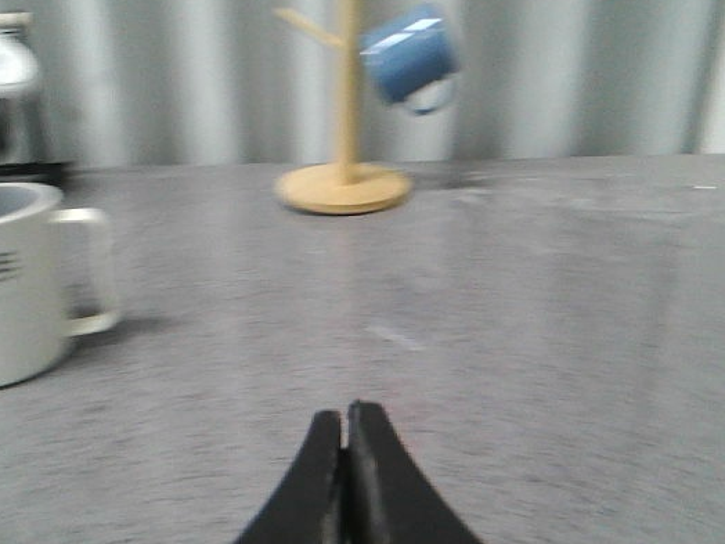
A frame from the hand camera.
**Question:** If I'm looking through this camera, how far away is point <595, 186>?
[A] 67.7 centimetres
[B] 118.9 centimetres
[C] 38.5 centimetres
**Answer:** A

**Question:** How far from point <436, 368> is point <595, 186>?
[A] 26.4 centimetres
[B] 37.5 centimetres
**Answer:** B

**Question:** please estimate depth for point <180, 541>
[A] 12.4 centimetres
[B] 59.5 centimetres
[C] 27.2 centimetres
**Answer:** C

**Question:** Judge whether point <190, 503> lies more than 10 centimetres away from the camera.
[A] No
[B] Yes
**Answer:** B

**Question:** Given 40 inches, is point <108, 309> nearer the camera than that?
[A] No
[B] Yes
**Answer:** B

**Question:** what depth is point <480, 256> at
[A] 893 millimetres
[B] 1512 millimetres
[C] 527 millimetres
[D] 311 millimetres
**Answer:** C

